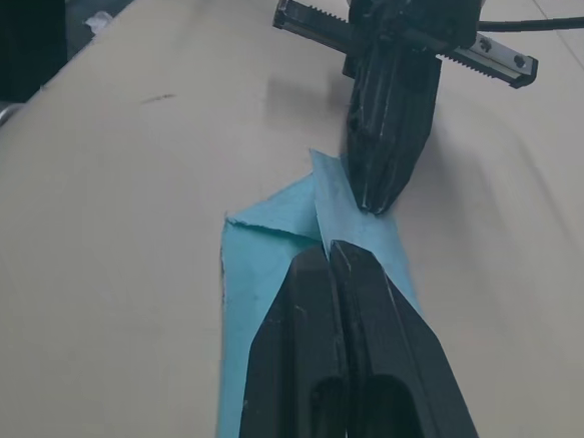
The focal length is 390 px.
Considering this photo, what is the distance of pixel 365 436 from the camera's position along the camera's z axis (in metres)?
0.062

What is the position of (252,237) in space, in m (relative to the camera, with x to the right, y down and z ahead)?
(-0.013, 0.006, 0.133)

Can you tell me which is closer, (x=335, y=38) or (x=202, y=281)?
(x=202, y=281)

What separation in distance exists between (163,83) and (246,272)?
9.4 centimetres

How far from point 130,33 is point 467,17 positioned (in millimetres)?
146

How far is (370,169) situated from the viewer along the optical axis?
156 mm

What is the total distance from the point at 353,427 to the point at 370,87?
133mm

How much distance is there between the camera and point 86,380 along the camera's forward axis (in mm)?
96

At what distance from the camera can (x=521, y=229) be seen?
18.2 centimetres

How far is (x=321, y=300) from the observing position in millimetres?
70

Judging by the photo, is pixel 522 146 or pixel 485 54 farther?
pixel 522 146

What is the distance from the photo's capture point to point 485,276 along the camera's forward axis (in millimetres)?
158

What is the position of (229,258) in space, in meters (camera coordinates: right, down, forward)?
(-0.020, 0.013, 0.127)

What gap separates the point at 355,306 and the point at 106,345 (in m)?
0.070

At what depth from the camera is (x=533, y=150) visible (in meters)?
0.226

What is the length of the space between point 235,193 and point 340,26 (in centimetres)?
9.2

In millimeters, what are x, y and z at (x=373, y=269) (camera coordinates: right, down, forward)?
(16, 10, 76)

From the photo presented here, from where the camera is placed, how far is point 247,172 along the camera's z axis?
15.0 cm

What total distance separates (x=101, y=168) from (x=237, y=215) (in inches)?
1.90

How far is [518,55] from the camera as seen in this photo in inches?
6.40
